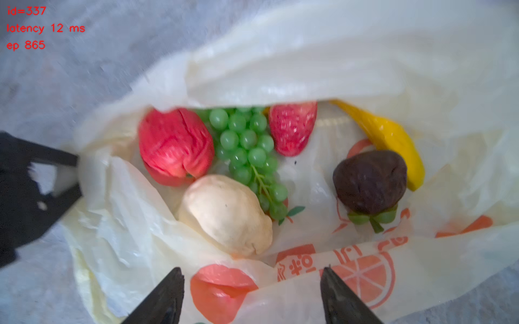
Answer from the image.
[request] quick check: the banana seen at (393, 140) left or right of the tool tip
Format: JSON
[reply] {"value": "right"}
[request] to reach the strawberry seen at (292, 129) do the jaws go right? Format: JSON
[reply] {"value": true}
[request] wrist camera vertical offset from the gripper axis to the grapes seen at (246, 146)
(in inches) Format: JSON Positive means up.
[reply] {"up_in": 1}
